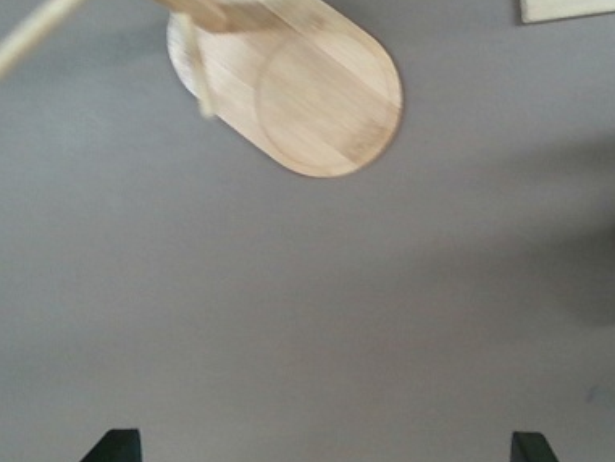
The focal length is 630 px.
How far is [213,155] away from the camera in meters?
0.583

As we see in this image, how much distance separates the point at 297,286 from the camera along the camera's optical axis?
0.599 m

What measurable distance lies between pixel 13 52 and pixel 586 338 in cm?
52.9

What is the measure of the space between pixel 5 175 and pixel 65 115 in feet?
0.265

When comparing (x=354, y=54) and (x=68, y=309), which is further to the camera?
(x=68, y=309)

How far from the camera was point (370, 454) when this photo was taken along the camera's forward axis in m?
0.624

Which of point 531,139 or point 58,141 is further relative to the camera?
point 58,141

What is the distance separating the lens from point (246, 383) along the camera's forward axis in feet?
2.036

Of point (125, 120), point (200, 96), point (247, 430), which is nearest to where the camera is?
point (200, 96)

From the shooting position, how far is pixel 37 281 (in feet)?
2.029

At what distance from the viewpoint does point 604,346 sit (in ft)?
1.921

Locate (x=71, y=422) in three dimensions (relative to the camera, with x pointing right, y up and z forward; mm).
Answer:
(-233, -190, 642)

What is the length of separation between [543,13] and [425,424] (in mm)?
400

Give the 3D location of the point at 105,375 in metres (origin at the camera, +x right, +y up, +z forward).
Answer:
(-0.196, -0.141, 0.630)

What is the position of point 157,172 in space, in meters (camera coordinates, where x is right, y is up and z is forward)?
(-0.137, 0.054, 0.590)

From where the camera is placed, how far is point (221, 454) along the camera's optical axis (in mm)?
637

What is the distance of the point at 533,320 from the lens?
58.6 centimetres

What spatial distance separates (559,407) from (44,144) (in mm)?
552

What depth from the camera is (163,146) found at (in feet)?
1.921

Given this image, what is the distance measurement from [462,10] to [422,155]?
0.435ft

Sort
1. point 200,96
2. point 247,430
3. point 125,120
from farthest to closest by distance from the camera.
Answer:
point 247,430 > point 125,120 > point 200,96

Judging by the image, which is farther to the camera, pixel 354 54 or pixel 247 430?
pixel 247 430
